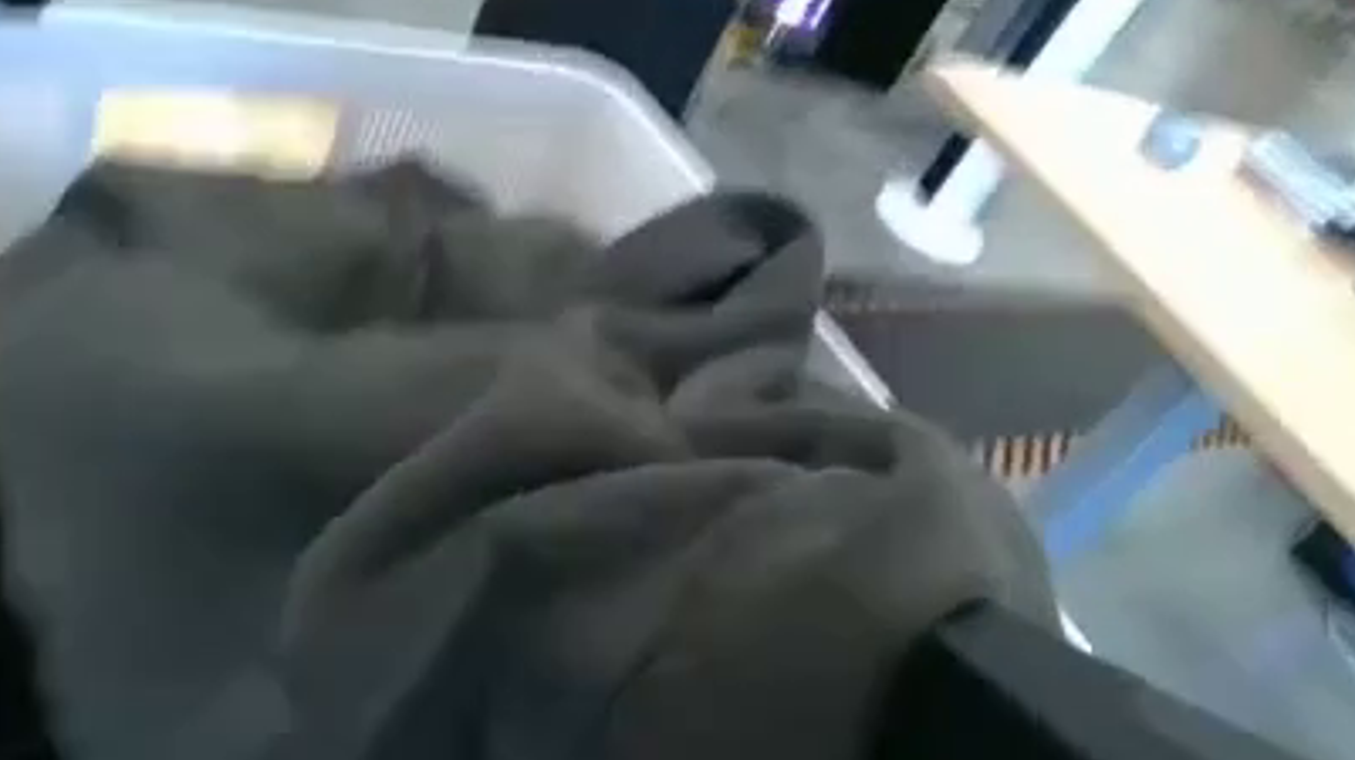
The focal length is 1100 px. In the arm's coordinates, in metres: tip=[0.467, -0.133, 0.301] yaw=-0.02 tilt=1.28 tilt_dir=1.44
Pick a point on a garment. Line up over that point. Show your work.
Garment: pixel (478, 569)
Spot straight below the gripper: (657, 612)
Offset right in the picture: about -0.020 m
Offset up in the picture: about -0.008 m (as if seen from straight overhead; perspective puts the point's pixel above the landing spot)
Picture right, in the arm's axes = (cos(yaw), sin(yaw)) = (cos(-0.02), sin(-0.02)) = (1.000, -0.020)
Picture up, in the arm's axes = (-sin(yaw), cos(yaw)) = (0.020, 1.000)
Move = offset right * picture right + offset up * picture up = -0.020 * (1.000, -0.020) + (-0.008) * (0.020, 1.000) = (-0.020, -0.008) m
New position = tip + move = (0.467, -0.133) + (-0.020, -0.008) = (0.447, -0.141) m
Distance to move = sqrt((-0.020)^2 + (-0.008)^2) = 0.022 m
Lined up already (within 0.02 m)? 0.022 >= 0.02, so no
